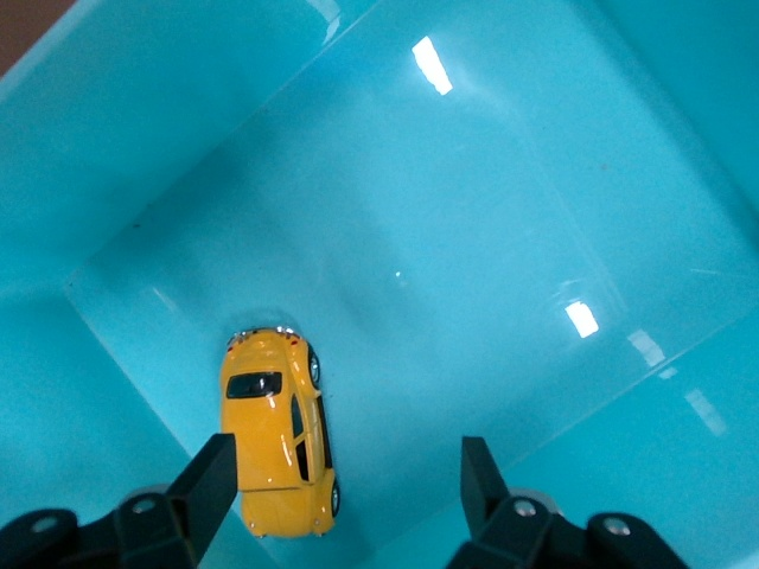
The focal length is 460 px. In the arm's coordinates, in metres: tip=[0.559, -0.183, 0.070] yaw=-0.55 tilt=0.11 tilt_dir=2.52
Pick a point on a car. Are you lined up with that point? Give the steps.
Car: pixel (279, 432)
Spot straight below the gripper: (375, 388)
Error right in the image ≈ -0.040 m
Error up in the image ≈ -0.011 m
Image right, in the arm's axes = (cos(yaw), sin(yaw)) = (cos(-0.55), sin(-0.55)) = (0.853, -0.523)
Image up, in the arm's axes = (-sin(yaw), cos(yaw)) = (0.523, 0.853)
Move = error right × image right + error up × image up = -0.040 × (0.853, -0.523) + (-0.011) × (0.523, 0.853) = (-0.040, 0.012) m
Goal = tip + move = (0.559, -0.183) + (-0.040, 0.012) = (0.519, -0.171) m
Length of the move = √((-0.040)² + 0.012²) = 0.042 m
Lined up (within 0.02 m)? 0.042 ≥ 0.02, so no
